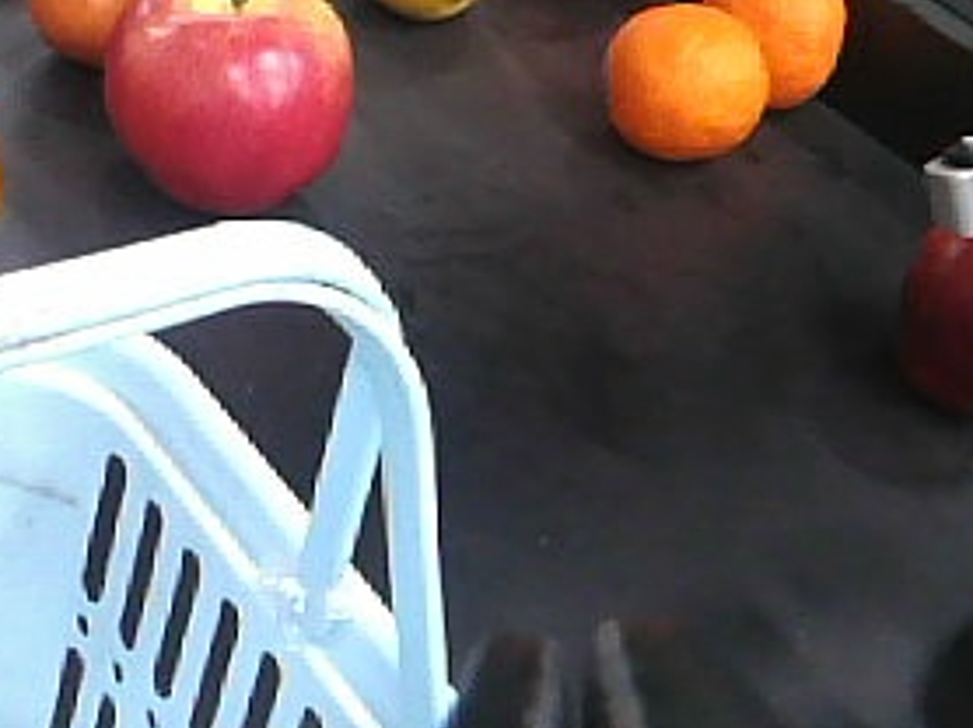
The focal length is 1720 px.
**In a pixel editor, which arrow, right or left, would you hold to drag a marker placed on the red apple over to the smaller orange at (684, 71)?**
right

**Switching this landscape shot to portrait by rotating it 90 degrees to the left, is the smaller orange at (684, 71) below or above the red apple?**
above

